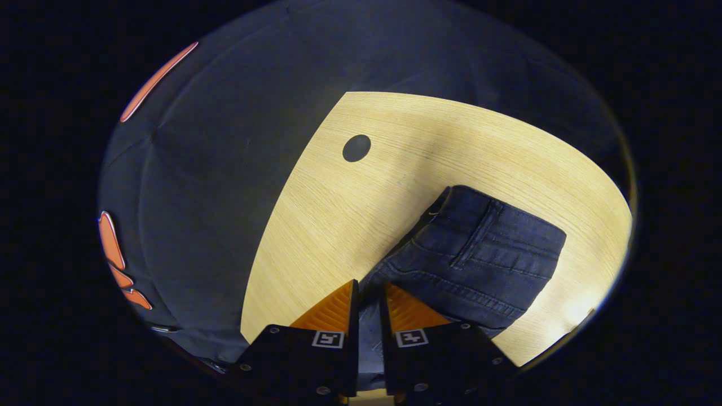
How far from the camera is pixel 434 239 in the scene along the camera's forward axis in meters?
0.148

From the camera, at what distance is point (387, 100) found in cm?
27.2

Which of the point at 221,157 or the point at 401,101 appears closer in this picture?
the point at 221,157

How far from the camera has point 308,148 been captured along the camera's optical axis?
0.341 m

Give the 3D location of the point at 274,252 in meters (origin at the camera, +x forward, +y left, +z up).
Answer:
(0.329, 0.179, -0.105)

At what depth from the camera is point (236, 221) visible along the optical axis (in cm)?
28.2

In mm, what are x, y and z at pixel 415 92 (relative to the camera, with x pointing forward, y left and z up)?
(380, -144, 352)

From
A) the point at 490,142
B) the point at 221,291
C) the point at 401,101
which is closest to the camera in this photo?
the point at 490,142

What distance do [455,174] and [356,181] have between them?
140mm

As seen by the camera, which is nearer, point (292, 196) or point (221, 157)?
point (221, 157)

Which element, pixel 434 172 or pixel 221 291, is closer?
pixel 434 172

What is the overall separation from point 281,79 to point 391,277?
34.1 centimetres

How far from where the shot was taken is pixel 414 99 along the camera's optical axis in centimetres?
24.4

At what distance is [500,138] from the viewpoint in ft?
0.538

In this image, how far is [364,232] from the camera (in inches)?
9.33

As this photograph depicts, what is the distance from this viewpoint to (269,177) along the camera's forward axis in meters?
0.301

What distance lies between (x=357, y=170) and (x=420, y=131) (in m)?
0.115

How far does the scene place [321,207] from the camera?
0.286 metres

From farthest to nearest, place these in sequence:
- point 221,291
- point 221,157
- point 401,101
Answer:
point 221,291
point 401,101
point 221,157

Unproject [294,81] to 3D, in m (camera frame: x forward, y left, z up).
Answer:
(0.214, 0.112, 0.238)

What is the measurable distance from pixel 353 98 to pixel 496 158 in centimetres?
30.6

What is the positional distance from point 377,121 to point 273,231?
0.312 m

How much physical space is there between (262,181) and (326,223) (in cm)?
15.3
